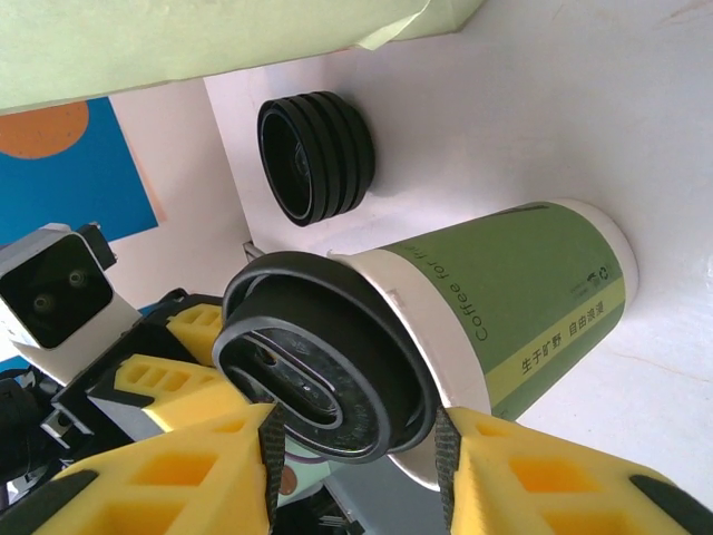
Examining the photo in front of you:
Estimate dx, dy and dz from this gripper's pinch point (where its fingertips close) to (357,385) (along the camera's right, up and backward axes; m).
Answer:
(-0.001, 0.001, -0.026)

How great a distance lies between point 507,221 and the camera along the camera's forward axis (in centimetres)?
16.3

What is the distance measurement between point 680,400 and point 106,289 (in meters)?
0.27

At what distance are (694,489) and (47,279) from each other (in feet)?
0.97

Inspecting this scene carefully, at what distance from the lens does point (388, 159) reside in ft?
0.97

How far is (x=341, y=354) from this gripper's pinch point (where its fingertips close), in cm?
2.6

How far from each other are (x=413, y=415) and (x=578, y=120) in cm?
13.1

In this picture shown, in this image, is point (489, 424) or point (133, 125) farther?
point (133, 125)

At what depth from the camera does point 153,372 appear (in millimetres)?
188

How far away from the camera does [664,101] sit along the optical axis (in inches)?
5.63

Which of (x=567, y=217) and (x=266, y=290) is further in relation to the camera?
(x=567, y=217)

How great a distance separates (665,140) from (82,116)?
28.52 inches

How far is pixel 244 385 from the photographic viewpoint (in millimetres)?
156

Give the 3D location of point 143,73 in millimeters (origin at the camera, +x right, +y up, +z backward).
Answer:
(-66, 61, -136)

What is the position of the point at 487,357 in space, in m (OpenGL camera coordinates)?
(0.038, -0.026, -0.125)

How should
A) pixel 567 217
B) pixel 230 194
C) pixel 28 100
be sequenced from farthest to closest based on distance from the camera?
pixel 230 194, pixel 567 217, pixel 28 100

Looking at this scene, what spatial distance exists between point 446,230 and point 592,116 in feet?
0.24

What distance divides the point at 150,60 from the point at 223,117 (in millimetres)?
519

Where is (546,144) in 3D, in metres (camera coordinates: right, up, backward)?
(0.083, 0.053, -0.187)

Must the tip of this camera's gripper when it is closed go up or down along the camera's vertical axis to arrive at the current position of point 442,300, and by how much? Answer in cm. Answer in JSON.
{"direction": "up", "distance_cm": 2.4}

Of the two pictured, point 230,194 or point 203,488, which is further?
point 230,194

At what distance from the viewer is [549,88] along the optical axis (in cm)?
17.6

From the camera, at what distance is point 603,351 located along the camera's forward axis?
0.20 m

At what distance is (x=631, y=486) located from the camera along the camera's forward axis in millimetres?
61

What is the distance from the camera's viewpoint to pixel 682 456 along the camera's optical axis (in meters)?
0.18

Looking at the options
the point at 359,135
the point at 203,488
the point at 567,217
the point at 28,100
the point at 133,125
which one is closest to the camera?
the point at 203,488

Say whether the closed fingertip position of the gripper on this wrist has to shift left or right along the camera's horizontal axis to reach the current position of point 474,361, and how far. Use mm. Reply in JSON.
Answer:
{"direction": "right", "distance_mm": 32}
